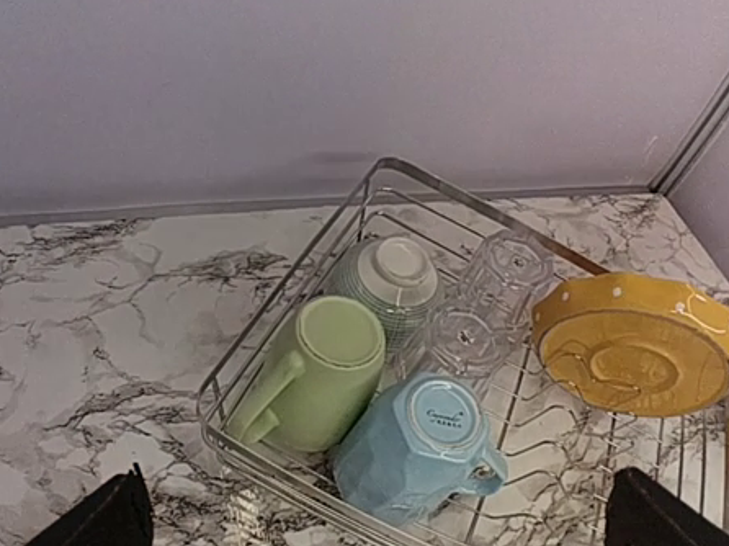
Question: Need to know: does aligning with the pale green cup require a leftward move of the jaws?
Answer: yes

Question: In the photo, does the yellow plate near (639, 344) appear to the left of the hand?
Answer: no

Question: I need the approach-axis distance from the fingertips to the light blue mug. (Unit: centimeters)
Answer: approximately 14.9 centimeters

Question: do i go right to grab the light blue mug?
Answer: yes

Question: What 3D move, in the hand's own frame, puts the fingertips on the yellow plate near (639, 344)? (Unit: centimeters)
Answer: right 20.4 centimeters, then down 15.7 centimeters, then forward 24.8 centimeters

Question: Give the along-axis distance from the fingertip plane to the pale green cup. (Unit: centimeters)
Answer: approximately 19.6 centimeters

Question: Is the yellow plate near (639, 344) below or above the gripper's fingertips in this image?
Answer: above

